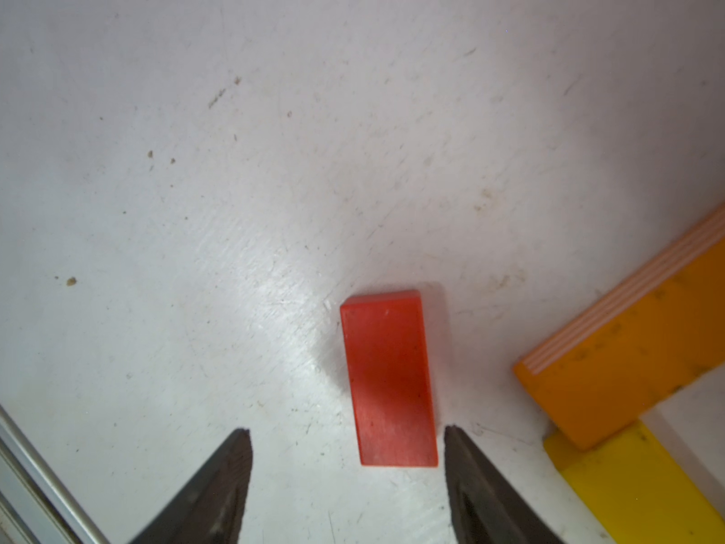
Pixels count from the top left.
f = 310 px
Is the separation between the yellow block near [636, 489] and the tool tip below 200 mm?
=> yep
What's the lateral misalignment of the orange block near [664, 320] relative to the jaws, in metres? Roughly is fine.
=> 0.09 m to the right
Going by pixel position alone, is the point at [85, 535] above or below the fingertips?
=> below
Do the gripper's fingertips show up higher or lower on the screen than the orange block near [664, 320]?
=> lower
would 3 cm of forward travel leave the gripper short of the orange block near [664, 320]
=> nope
